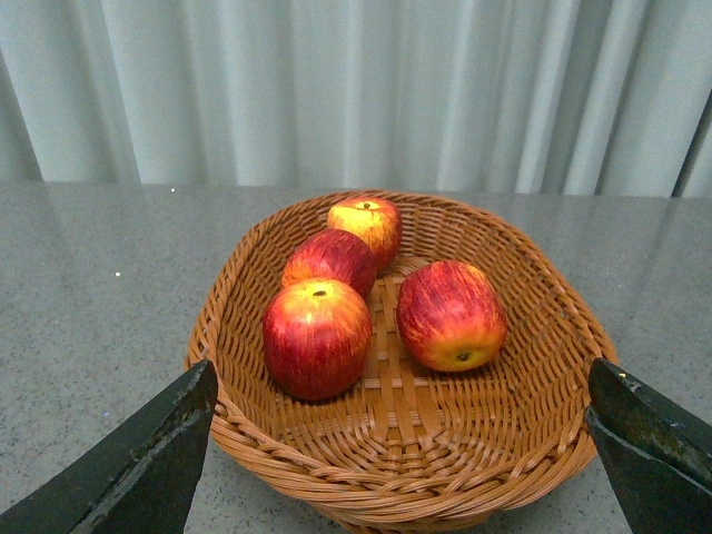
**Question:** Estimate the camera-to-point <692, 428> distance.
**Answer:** Its depth is about 0.074 m.

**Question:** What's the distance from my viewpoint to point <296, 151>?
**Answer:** The depth is 0.683 m.

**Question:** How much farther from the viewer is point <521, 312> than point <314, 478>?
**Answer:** The gap is 0.155 m.

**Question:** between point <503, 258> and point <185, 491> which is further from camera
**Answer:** Point <503, 258> lies farther out.

